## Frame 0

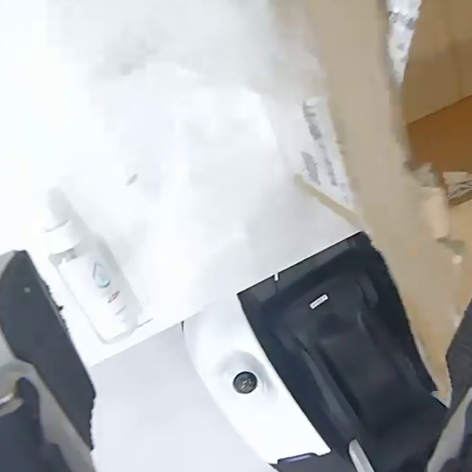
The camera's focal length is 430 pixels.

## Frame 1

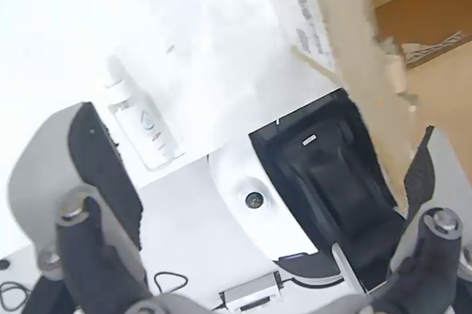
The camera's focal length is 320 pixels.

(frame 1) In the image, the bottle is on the left.
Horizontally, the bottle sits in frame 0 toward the left.
